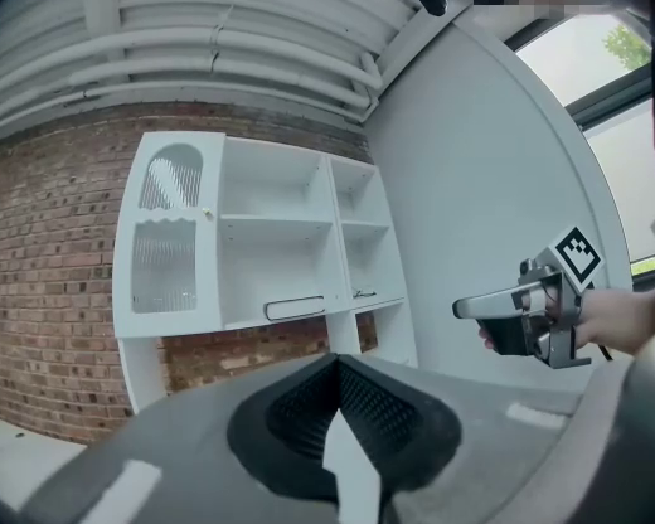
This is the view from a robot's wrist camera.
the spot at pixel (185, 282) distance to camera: 434 mm
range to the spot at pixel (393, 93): 1060 mm
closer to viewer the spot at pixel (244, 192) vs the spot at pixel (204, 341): the spot at pixel (204, 341)
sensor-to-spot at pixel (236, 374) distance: 682 mm
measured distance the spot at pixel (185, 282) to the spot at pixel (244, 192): 512 mm
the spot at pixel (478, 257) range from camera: 749 mm
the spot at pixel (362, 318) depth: 937 mm
